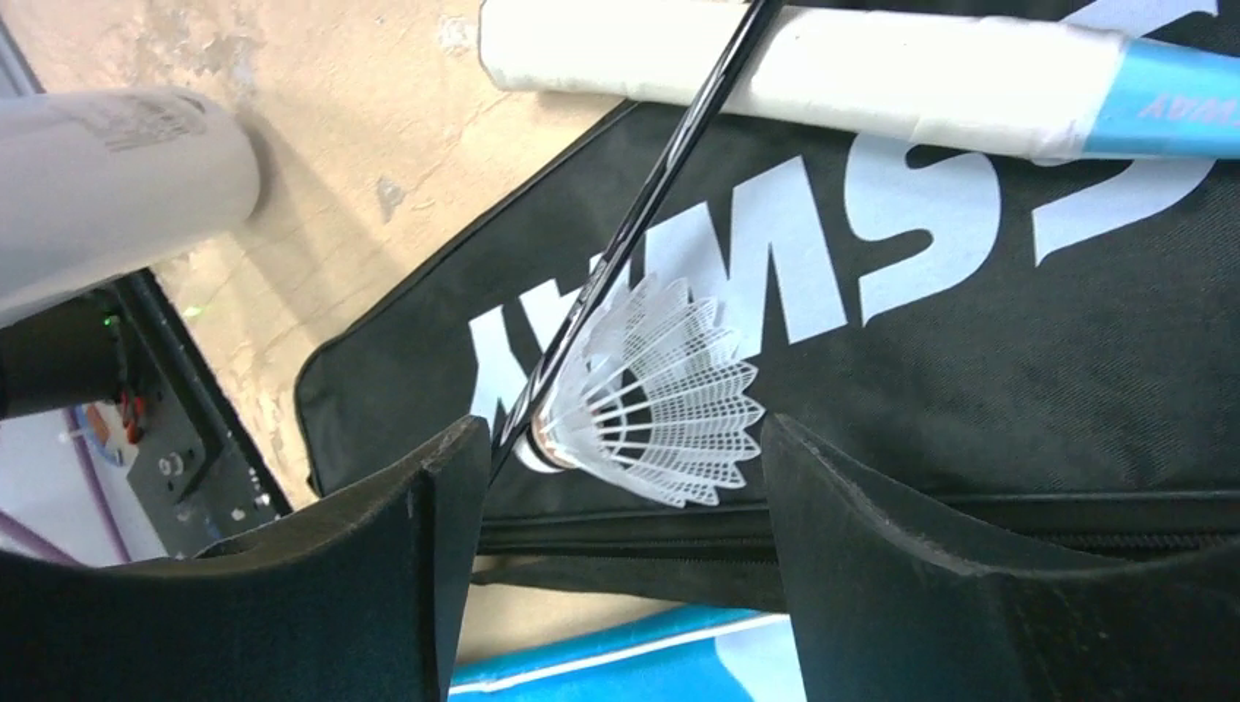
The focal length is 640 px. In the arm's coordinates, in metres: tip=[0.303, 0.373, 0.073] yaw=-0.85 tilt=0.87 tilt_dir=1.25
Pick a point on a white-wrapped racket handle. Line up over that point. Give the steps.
White-wrapped racket handle: pixel (1009, 87)
Spot straight below the gripper: (715, 384)
Gap right in the image ≈ 0.073 m
Gap up in the image ≈ 0.072 m
Image right, in the arm's axes = (cos(yaw), sin(yaw)) = (cos(-0.85), sin(-0.85)) = (0.660, -0.751)
Image up, in the arm's axes = (-sin(yaw), cos(yaw)) = (0.751, 0.660)
Move = gap right · image right + gap up · image up = 0.073 · (0.660, -0.751) + 0.072 · (0.751, 0.660) = (0.102, -0.007) m
Target = tip + move = (0.303, 0.373) + (0.102, -0.007) = (0.405, 0.366) m
Distance to move = √(0.102² + (-0.007)²) = 0.102 m
Lined up to begin with (within 0.02 m)? 0.102 ≥ 0.02, so no
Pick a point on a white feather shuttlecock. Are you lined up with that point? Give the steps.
White feather shuttlecock: pixel (648, 413)
Spot straight below the gripper: (715, 384)
Gap right in the image ≈ -0.021 m
Gap up in the image ≈ -0.011 m
Image right, in the arm's axes = (cos(yaw), sin(yaw)) = (cos(-0.85), sin(-0.85)) = (0.660, -0.751)
Image up, in the arm's axes = (-sin(yaw), cos(yaw)) = (0.751, 0.660)
Move = gap right · image right + gap up · image up = -0.021 · (0.660, -0.751) + (-0.011) · (0.751, 0.660) = (-0.022, 0.009) m
Target = tip + move = (0.303, 0.373) + (-0.022, 0.009) = (0.281, 0.382) m
Distance to move = √((-0.022)² + 0.009²) = 0.024 m
Lined up (within 0.02 m)? 0.024 ≥ 0.02, so no
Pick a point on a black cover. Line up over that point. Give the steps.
Black cover: pixel (1027, 386)
Spot straight below the gripper: (715, 384)
Gap right in the image ≈ 0.081 m
Gap up in the image ≈ 0.009 m
Image right, in the arm's axes = (cos(yaw), sin(yaw)) = (cos(-0.85), sin(-0.85)) = (0.660, -0.751)
Image up, in the arm's axes = (-sin(yaw), cos(yaw)) = (0.751, 0.660)
Move = gap right · image right + gap up · image up = 0.081 · (0.660, -0.751) + 0.009 · (0.751, 0.660) = (0.060, -0.055) m
Target = tip + move = (0.303, 0.373) + (0.060, -0.055) = (0.363, 0.318) m
Distance to move = √(0.060² + (-0.055)²) = 0.081 m
Lined up to begin with (within 0.02 m)? 0.081 ≥ 0.02, so no
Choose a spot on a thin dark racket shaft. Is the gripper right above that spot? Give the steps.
Thin dark racket shaft: pixel (673, 149)
Spot straight below the gripper: (715, 384)
Gap right in the image ≈ 0.002 m
Gap up in the image ≈ 0.065 m
Image right, in the arm's axes = (cos(yaw), sin(yaw)) = (cos(-0.85), sin(-0.85)) = (0.660, -0.751)
Image up, in the arm's axes = (-sin(yaw), cos(yaw)) = (0.751, 0.660)
Move = gap right · image right + gap up · image up = 0.002 · (0.660, -0.751) + 0.065 · (0.751, 0.660) = (0.050, 0.041) m
Target = tip + move = (0.303, 0.373) + (0.050, 0.041) = (0.353, 0.414) m
Distance to move = √(0.050² + 0.041²) = 0.065 m
Lined up (within 0.02 m)? 0.065 ≥ 0.02, so no
